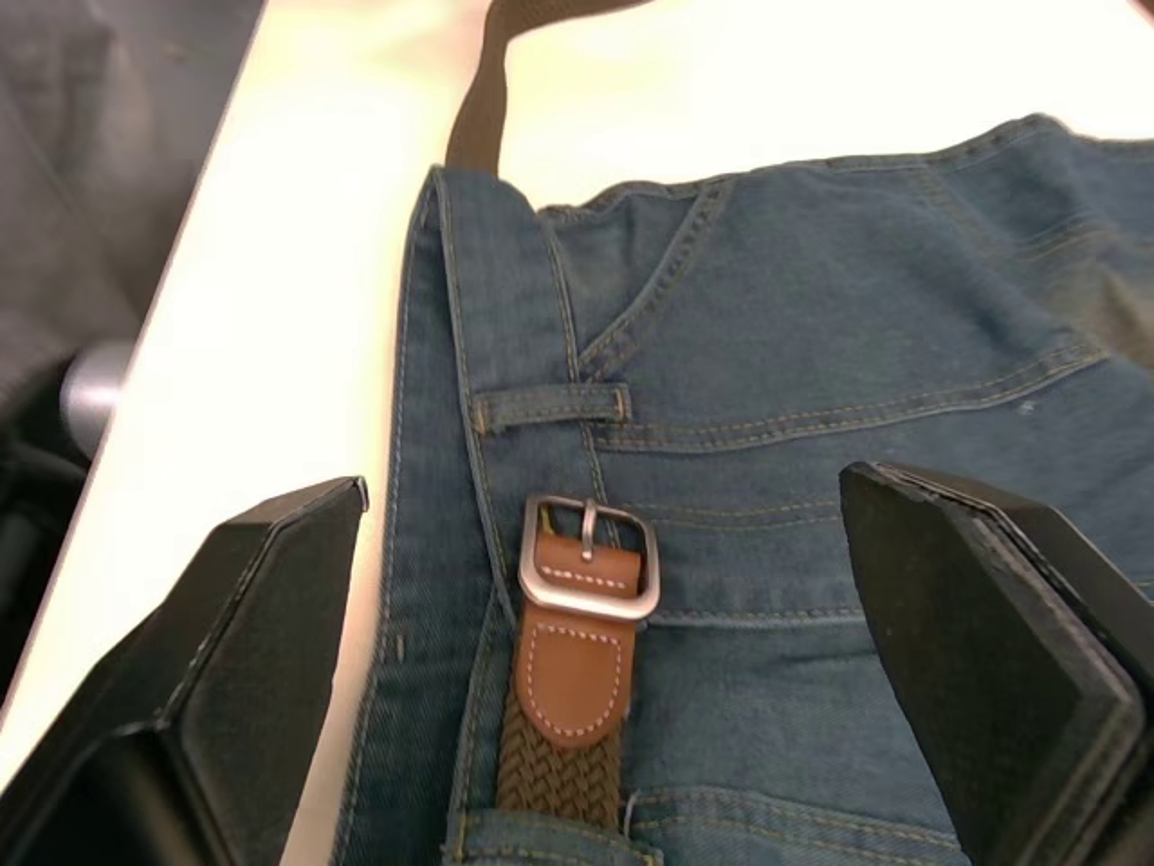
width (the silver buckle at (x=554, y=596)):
3.9 cm
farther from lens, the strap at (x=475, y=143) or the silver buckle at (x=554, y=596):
the strap
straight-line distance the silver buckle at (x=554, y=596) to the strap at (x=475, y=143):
21.6 cm
